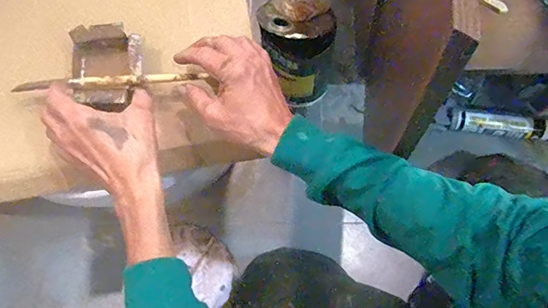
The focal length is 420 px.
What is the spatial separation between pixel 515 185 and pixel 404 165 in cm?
66.3

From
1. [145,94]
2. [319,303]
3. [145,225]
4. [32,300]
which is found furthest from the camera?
[32,300]

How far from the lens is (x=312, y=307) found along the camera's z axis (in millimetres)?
696

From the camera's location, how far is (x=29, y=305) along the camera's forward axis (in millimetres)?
882

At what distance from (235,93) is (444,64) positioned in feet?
2.368

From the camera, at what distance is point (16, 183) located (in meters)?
0.466

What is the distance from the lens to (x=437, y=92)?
3.165ft

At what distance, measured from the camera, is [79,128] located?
386 millimetres

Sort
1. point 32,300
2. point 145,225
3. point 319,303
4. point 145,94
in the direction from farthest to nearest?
1. point 32,300
2. point 319,303
3. point 145,94
4. point 145,225

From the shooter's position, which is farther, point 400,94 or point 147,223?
point 400,94

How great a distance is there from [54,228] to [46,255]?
0.199ft

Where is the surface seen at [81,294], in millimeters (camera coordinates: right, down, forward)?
(-399, 292, 869)

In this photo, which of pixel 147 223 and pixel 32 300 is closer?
pixel 147 223

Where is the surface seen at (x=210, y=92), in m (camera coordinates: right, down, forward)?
(-0.064, -0.062, 0.425)

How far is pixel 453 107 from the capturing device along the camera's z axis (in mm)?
950

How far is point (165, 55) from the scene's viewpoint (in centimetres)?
51.1

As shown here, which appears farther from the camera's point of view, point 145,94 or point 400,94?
point 400,94

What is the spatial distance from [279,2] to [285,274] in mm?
531

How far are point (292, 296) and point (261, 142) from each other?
409 millimetres

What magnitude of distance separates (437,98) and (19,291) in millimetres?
1019

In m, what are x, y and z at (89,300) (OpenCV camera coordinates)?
(-0.379, 0.302, 0.861)

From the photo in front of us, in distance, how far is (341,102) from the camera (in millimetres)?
994

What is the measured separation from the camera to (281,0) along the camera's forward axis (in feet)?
2.780
